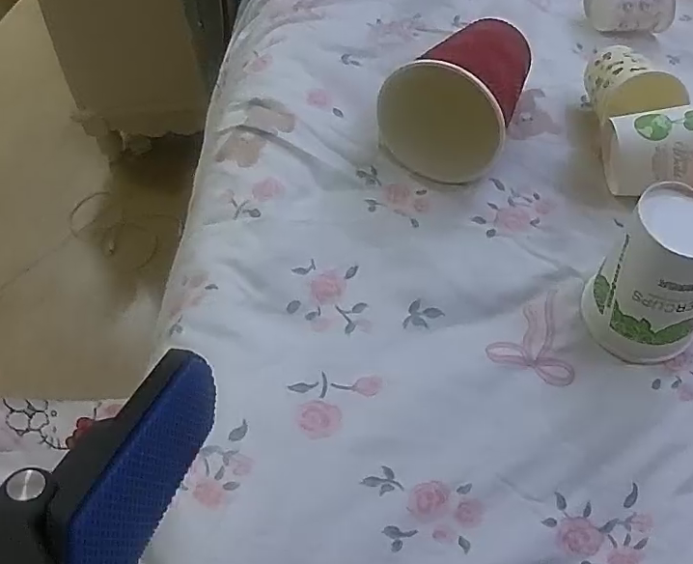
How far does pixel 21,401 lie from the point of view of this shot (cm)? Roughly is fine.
63 centimeters
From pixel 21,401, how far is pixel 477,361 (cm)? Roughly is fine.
57 centimeters
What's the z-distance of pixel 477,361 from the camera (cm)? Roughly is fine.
30 centimeters
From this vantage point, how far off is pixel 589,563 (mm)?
231 millimeters
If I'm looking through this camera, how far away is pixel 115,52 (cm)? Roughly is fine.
88 centimeters
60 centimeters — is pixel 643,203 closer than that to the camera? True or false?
true
